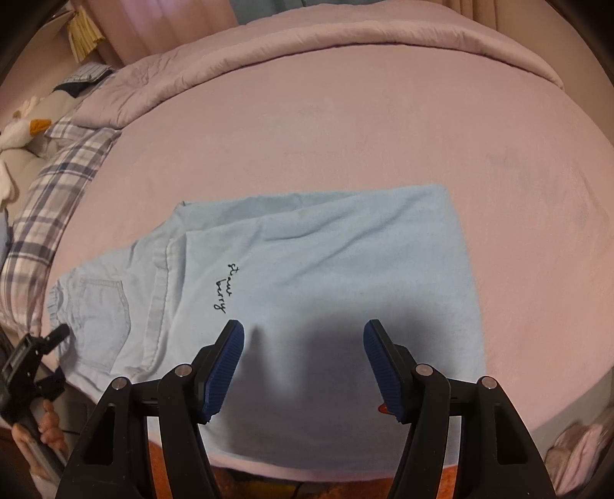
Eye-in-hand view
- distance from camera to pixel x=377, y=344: 0.095 m
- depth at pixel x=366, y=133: 0.226 m
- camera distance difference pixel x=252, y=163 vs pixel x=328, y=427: 0.129 m
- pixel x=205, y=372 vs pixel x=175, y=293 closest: Pixel x=205, y=372
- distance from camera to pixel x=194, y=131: 0.338 m
